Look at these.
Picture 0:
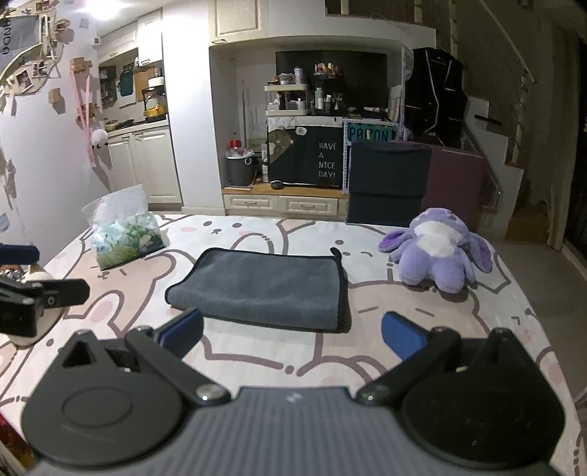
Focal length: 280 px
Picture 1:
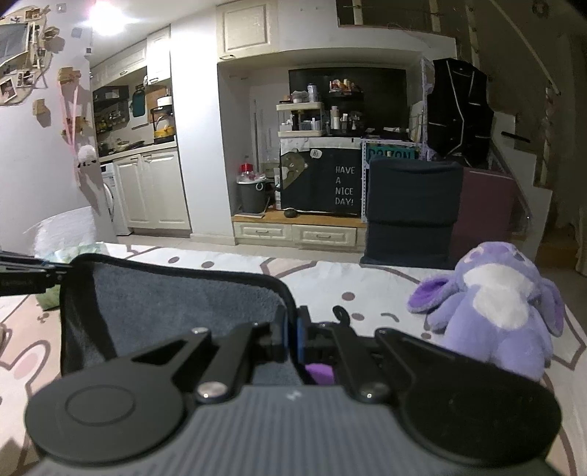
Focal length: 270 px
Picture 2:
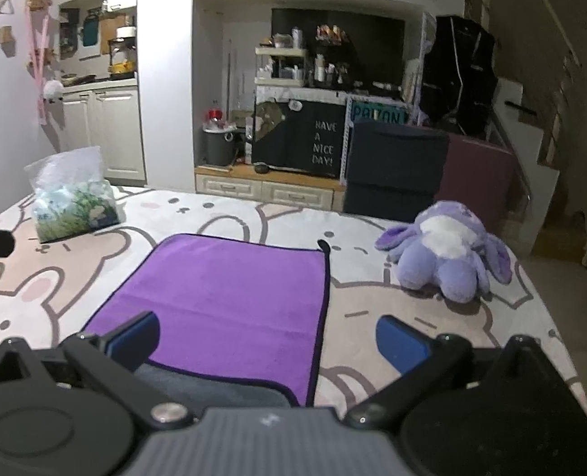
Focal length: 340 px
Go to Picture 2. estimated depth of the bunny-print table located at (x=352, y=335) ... 42cm.
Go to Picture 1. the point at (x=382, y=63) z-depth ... 166cm.
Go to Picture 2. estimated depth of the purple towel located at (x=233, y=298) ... 45cm.
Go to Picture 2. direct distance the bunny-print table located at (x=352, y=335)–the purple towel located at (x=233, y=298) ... 17cm.
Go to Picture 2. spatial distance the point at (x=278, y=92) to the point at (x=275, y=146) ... 38cm.
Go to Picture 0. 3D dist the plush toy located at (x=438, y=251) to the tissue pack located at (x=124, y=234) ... 66cm.
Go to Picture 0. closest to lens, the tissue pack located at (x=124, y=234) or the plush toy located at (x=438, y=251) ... The plush toy.
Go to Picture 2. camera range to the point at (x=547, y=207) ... 195cm.
